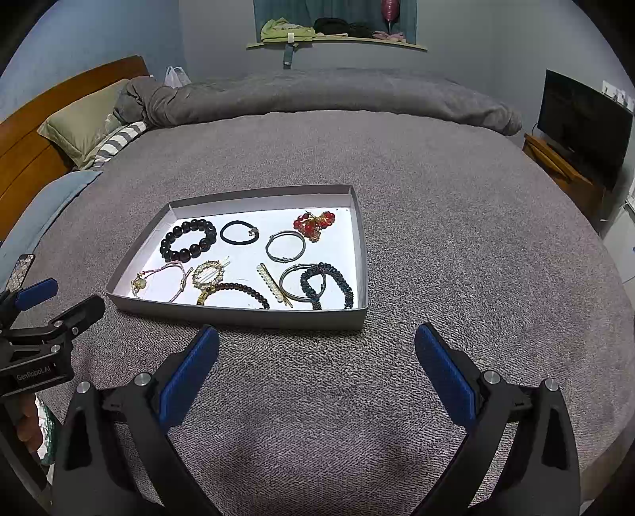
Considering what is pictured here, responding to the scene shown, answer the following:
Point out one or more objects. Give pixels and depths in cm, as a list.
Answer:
- grey bedspread [437,199]: 33.6 cm

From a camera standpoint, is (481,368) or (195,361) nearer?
(195,361)

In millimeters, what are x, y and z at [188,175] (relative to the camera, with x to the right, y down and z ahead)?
(-274, -186, 460)

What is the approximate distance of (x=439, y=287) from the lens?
222mm

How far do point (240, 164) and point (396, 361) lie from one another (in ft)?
1.490

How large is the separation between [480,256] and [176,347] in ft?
1.141

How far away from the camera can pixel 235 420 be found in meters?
0.167

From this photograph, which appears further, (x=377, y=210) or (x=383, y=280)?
(x=377, y=210)

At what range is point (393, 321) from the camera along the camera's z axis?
20.5cm

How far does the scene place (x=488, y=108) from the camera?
58.6 centimetres

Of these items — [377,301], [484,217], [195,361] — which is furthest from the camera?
[484,217]

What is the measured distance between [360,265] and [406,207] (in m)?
0.147

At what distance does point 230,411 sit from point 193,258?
192 mm

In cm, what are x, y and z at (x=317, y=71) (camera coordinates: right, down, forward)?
(1.4, -92.6, 93.5)

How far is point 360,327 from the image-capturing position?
199 millimetres

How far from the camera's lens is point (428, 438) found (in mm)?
144

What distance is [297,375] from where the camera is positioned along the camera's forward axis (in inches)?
7.25

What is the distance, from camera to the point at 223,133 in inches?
25.03
